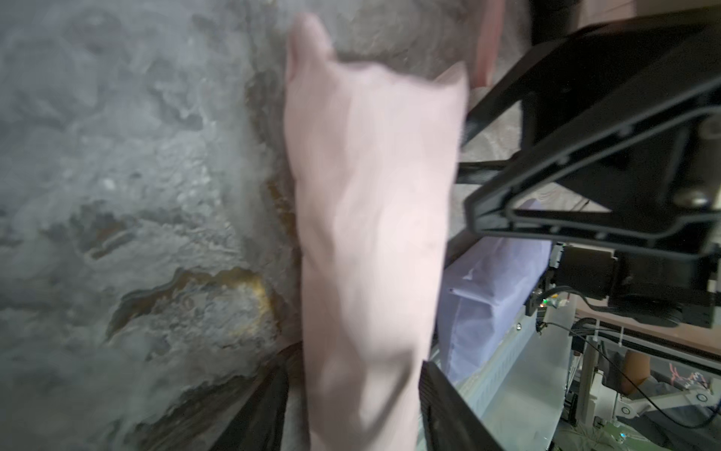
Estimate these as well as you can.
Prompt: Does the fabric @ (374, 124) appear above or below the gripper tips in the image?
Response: The fabric @ (374, 124) appears above the gripper tips in the image.

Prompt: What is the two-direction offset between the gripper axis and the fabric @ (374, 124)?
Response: To line the gripper up with the fabric @ (374, 124) in its own frame, it should move 0.2 in to the right and 3.2 in up.

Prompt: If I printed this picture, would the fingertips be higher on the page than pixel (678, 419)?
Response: Yes.

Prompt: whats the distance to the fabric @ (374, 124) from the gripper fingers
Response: The fingertips are 3.2 in from the fabric @ (374, 124).

